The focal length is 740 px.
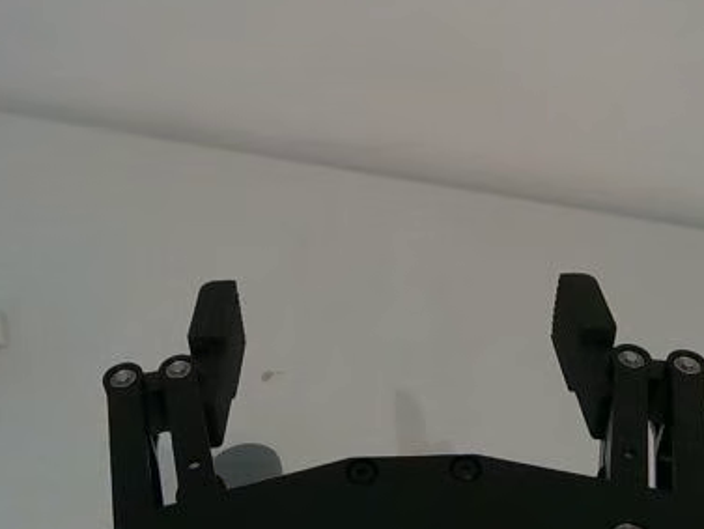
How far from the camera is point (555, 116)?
14.61 inches

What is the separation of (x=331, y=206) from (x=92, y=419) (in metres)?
0.157

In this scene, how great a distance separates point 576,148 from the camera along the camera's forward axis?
0.379m

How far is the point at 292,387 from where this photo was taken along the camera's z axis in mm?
299

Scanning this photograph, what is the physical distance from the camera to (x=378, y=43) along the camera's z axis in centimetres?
37.8

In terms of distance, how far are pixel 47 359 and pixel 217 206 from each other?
4.51 inches

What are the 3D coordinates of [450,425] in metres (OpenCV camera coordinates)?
(0.038, 0.062, 0.288)

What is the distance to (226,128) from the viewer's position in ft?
1.464

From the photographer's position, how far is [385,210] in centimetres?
38.0

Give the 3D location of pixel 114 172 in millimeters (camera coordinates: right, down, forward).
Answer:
(-130, -50, 402)

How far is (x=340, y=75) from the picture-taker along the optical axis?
1.303 feet

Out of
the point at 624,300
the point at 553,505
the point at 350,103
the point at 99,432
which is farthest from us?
the point at 350,103

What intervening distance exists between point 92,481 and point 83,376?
0.157 ft

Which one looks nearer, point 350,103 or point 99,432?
point 99,432

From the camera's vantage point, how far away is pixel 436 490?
0.113 m

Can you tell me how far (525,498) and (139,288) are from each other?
25.7 centimetres

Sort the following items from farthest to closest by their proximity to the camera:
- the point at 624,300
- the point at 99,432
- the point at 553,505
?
the point at 624,300 > the point at 99,432 > the point at 553,505

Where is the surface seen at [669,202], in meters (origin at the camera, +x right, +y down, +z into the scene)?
(0.171, -0.033, 0.390)

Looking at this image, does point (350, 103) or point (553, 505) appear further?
point (350, 103)

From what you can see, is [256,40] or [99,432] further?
[256,40]

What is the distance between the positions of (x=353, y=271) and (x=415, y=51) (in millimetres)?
121

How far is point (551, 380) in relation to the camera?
11.99 inches

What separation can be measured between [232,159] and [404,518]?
1.076 ft
